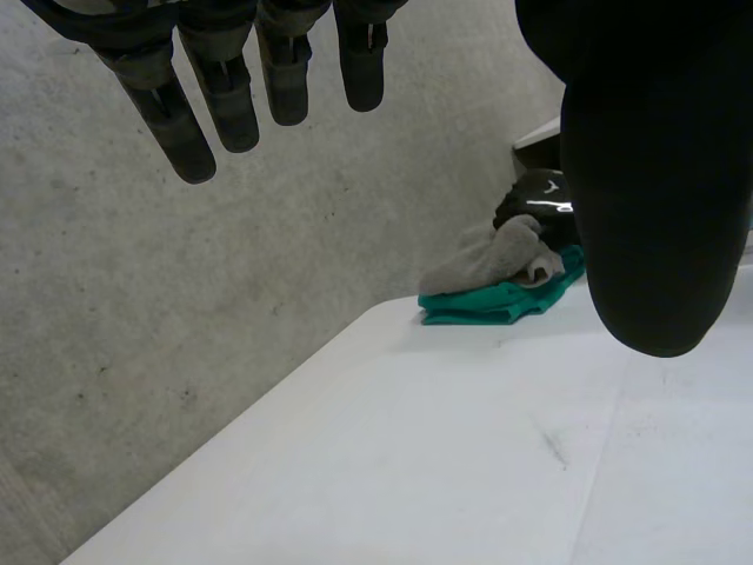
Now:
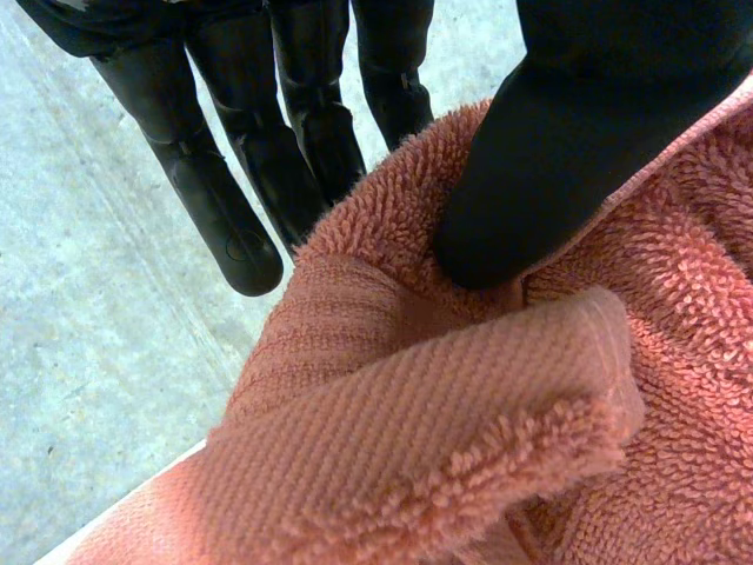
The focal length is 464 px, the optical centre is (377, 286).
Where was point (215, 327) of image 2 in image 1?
[24, 463]
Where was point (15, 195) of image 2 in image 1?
out of view
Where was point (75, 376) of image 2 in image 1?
out of view
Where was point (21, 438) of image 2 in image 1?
out of view
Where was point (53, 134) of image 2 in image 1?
out of view
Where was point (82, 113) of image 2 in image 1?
out of view
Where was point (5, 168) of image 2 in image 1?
out of view
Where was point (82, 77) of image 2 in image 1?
out of view
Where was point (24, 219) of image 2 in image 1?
out of view
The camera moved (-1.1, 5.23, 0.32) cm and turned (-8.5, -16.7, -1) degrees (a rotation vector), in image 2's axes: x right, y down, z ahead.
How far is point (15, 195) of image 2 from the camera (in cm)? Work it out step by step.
Match in image 1: out of view, so can't triangulate
Depth ≈ 52.1 cm
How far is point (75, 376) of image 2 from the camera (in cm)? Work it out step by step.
Match in image 1: out of view, so can't triangulate
Depth ≈ 54.6 cm
